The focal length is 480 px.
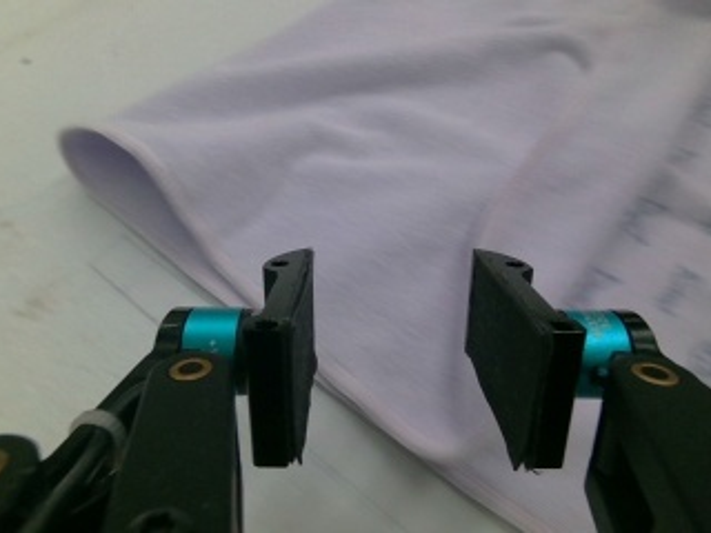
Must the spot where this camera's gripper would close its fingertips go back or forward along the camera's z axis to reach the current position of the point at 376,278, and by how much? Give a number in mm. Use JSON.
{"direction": "forward", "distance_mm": 96}

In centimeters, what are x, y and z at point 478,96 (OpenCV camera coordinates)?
(7.1, -9.8, 27.9)

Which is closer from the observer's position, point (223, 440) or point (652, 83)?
point (223, 440)

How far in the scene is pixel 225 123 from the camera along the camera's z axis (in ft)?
0.825

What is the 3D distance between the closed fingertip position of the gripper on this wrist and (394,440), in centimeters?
7.9

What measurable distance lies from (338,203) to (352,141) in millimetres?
43

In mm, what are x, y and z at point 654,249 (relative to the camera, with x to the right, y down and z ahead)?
(136, -8, 220)

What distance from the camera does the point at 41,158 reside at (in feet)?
0.834

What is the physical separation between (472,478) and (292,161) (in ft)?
0.541

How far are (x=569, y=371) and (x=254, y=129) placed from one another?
212 millimetres

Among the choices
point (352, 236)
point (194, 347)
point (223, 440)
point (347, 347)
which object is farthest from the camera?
point (352, 236)

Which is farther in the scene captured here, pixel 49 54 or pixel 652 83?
pixel 49 54

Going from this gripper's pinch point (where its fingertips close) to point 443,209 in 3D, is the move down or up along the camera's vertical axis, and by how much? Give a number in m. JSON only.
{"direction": "up", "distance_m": 0.034}

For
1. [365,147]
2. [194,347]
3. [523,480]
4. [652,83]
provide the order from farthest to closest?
[652,83], [365,147], [523,480], [194,347]

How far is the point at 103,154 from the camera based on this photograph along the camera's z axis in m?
0.239

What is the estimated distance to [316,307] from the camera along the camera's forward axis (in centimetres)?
20.1

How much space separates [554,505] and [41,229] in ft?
0.807

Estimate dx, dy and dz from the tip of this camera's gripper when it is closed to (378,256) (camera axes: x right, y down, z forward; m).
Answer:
(0.003, -0.012, 0.101)

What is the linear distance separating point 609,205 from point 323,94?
160 mm

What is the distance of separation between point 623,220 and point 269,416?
8.33 inches

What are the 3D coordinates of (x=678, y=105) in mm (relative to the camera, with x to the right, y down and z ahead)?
(183, -91, 274)

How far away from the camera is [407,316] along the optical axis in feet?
0.654

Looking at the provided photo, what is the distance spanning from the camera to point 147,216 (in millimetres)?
230

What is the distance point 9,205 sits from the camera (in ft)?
0.772

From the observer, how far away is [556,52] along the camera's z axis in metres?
0.301

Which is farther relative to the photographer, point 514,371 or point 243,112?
point 243,112

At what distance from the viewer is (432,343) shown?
19.3 centimetres
